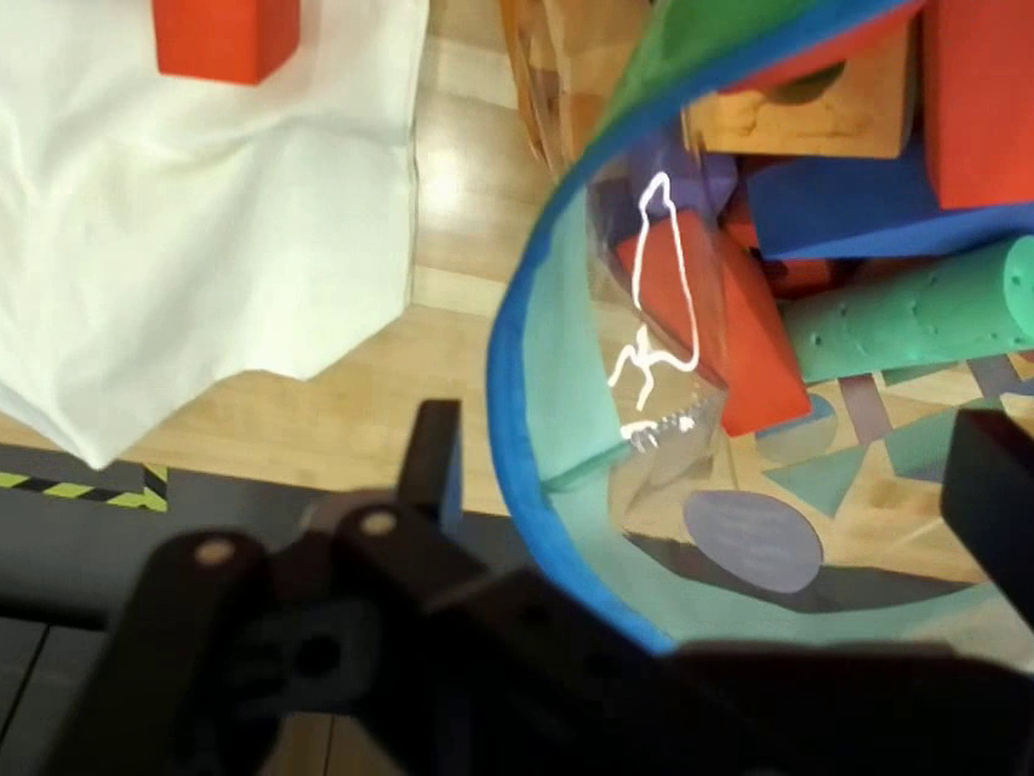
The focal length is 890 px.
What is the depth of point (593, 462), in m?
0.272
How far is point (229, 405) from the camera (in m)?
0.554
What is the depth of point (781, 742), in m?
0.074
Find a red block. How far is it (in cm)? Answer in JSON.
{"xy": [719, 321], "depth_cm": 34.6}
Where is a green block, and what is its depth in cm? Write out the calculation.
Location: (921, 311)
Endpoints: (919, 266), (946, 364)
Apparent size = sqrt((946 - 919)**2 + (364 - 266)**2) = 102 px
True size ~ 3.7 cm
Depth = focal length * true size / apparent size = 890 * 3.7 / 102 = 32.3 cm
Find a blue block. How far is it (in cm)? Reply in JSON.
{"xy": [993, 227], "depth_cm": 30.4}
